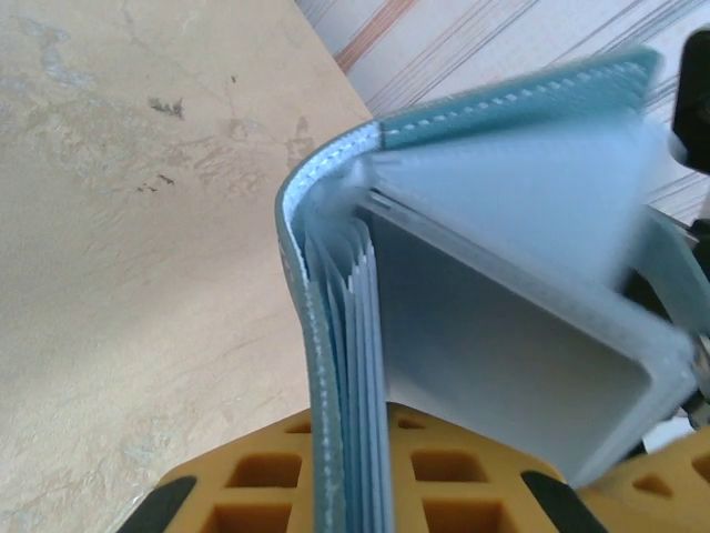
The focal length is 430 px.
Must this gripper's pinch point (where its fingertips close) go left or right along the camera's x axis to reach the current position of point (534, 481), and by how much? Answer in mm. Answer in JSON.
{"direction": "right", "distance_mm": 25}

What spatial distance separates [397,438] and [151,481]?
22.7 cm

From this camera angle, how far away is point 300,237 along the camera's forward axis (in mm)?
74

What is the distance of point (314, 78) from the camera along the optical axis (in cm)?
55.2

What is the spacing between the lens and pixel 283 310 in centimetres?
36.0

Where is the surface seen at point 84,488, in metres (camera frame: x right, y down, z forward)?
(-0.137, 0.116, 0.221)

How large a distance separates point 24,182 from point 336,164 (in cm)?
27.1

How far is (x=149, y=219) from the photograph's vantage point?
0.310m

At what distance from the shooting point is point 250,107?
0.439 m

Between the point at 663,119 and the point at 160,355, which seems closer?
the point at 160,355

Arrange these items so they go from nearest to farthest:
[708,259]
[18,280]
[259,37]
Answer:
[708,259] < [18,280] < [259,37]

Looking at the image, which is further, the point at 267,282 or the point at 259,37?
the point at 259,37

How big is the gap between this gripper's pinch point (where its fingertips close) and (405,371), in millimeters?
16

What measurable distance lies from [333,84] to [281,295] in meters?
0.343

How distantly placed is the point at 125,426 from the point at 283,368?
119 millimetres

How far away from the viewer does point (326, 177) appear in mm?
78

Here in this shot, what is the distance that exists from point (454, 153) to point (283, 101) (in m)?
0.437

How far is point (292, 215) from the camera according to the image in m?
0.074

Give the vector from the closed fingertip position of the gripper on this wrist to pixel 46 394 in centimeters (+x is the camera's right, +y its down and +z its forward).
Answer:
(-16.2, 3.5, 13.2)

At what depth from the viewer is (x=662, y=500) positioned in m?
0.081

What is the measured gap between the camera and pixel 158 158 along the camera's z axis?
13.23 inches

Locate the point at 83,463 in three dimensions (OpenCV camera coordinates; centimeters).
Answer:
(-14.0, 10.5, 22.5)

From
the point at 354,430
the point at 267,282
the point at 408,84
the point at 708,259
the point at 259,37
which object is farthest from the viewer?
the point at 408,84

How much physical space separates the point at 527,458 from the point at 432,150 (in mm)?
58

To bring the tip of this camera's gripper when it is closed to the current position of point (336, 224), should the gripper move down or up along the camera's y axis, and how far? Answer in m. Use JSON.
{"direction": "up", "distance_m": 0.041}

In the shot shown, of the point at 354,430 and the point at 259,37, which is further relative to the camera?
the point at 259,37

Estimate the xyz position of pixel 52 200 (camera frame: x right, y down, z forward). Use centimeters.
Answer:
(-18.7, -4.0, 26.9)
